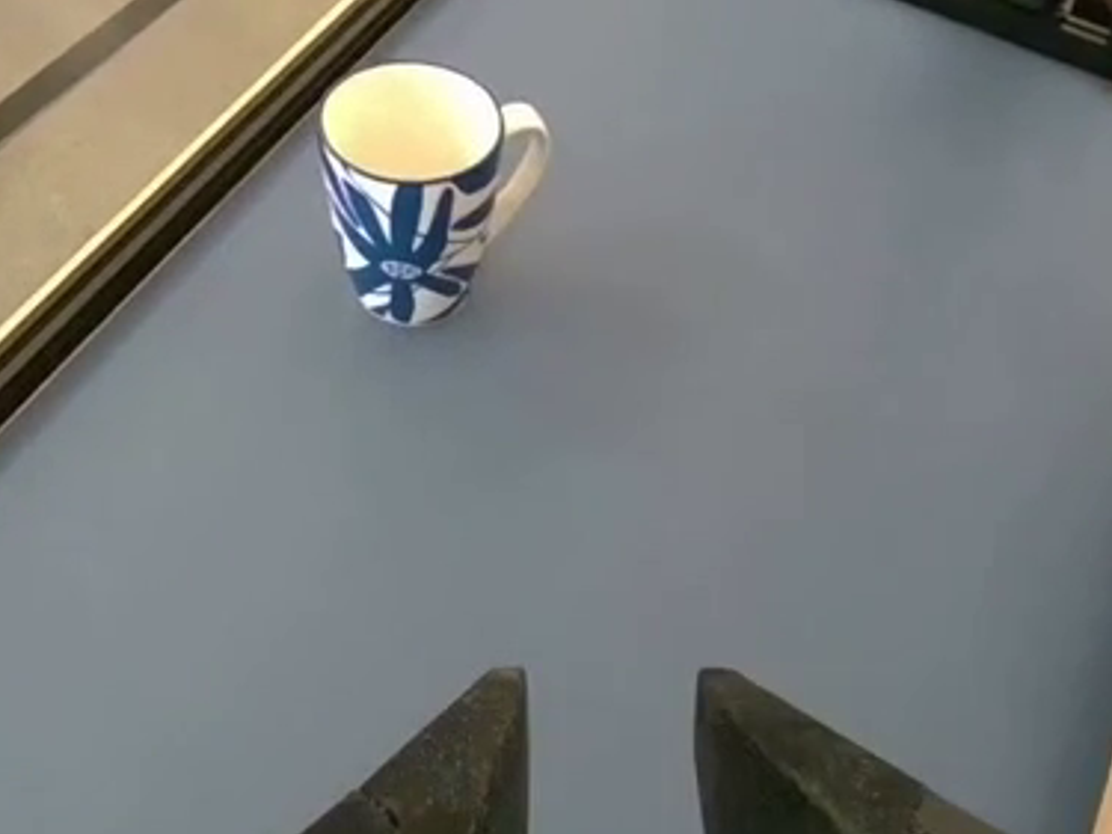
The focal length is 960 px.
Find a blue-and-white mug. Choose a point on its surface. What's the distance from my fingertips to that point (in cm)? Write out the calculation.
Where the fingertips would meet: at (617, 707), depth ≈ 11.0 cm
Blue-and-white mug: at (437, 155), depth ≈ 45.6 cm
Forward = object depth - fingertip depth = 45.6 - 11.0 = 34.6 cm
Right of the fingertips ≈ -5.3 cm
Down from the fingertips ≈ -20.2 cm
Distance = √(forward² + right² + down²) = √(34.6² + (-5.3)² + (-20.2)²) = 40.4 cm
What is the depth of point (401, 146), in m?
0.45
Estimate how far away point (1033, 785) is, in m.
0.42
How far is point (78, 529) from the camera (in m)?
0.45
